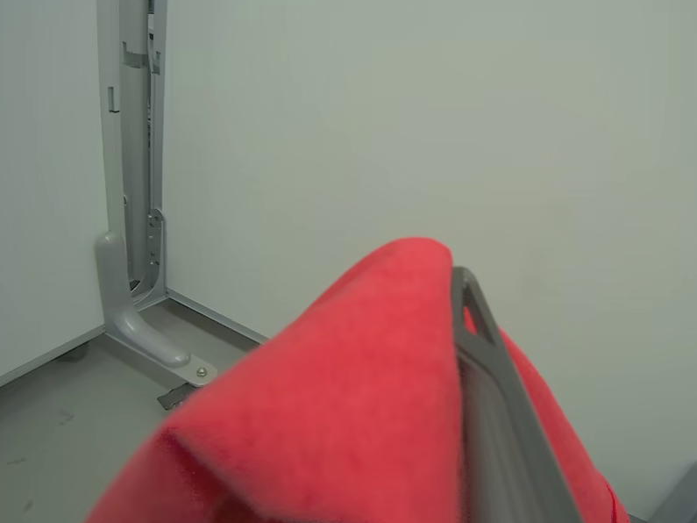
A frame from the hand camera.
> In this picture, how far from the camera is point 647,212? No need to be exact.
approximately 45 cm
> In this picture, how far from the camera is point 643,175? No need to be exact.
approximately 44 cm
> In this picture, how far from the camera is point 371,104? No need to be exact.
approximately 57 cm
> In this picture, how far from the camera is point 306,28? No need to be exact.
approximately 57 cm
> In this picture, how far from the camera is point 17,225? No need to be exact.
approximately 60 cm
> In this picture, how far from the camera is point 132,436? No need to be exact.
approximately 72 cm
